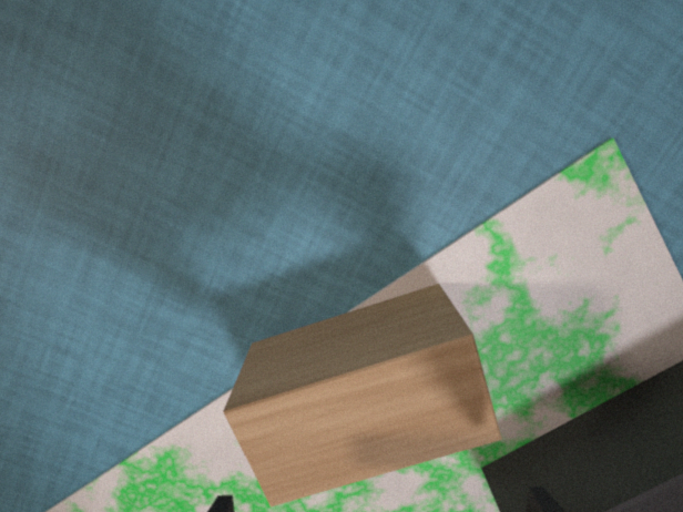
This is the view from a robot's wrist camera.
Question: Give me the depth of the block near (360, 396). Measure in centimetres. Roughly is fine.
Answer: Depth: 14 centimetres.

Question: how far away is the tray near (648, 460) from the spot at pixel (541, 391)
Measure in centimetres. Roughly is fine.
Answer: My estimate is 5 centimetres.

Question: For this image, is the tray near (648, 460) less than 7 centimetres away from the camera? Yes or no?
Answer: no

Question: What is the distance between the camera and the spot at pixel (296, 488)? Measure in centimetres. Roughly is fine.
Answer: I'd estimate 15 centimetres.

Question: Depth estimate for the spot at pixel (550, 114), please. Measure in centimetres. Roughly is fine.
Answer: It's 17 centimetres away.

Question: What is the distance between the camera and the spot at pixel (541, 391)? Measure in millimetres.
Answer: It's about 204 millimetres away.

